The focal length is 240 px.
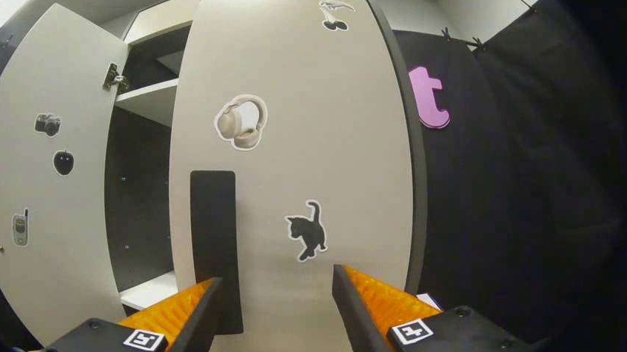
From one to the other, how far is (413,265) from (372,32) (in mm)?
352

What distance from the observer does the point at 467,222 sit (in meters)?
0.727

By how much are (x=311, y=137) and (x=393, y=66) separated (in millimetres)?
167

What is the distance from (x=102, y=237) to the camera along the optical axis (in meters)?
0.281

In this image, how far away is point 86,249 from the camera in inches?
9.36

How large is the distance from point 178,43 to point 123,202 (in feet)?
1.307

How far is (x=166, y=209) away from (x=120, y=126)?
0.892 ft

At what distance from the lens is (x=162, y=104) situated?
0.365m

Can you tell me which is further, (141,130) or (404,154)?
(141,130)

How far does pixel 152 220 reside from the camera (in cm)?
44.1

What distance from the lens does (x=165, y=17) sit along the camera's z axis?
29.9cm

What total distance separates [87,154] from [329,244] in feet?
1.337

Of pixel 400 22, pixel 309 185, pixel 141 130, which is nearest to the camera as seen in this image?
pixel 309 185

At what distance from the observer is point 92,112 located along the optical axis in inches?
9.90

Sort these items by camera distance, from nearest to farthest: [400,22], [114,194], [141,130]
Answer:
[114,194]
[141,130]
[400,22]

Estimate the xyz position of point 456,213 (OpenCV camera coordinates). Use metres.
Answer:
(0.525, 0.150, 0.732)

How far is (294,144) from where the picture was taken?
240 millimetres

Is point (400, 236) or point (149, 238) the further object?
point (149, 238)

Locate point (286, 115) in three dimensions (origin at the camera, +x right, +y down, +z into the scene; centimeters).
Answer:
(-2.7, -7.3, 24.1)

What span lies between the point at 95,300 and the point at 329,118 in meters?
0.517

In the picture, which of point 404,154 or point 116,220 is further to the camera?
point 116,220

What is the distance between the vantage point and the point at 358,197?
247mm

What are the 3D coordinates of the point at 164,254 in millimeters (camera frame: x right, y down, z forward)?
(-367, 233, 478)
